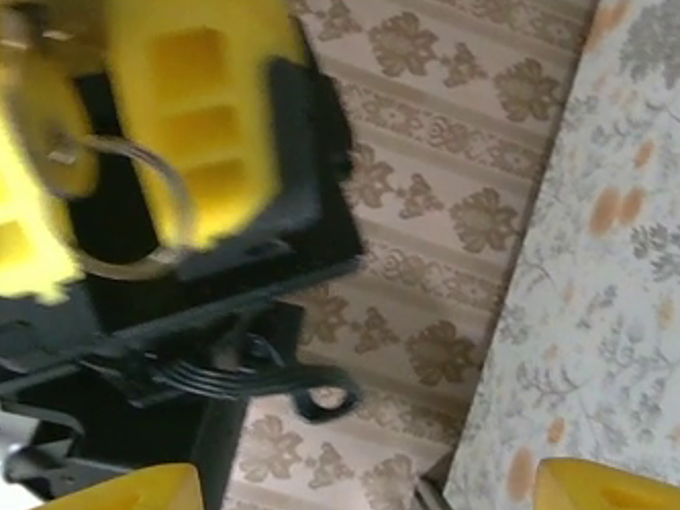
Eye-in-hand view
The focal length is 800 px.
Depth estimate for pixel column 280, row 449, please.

80.2 centimeters

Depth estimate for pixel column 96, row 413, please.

26.0 centimeters

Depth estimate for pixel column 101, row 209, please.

14.6 centimeters

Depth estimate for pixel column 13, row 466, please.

28.1 centimeters

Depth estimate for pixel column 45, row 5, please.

8.6 centimeters

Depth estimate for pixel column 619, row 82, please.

63.1 centimeters

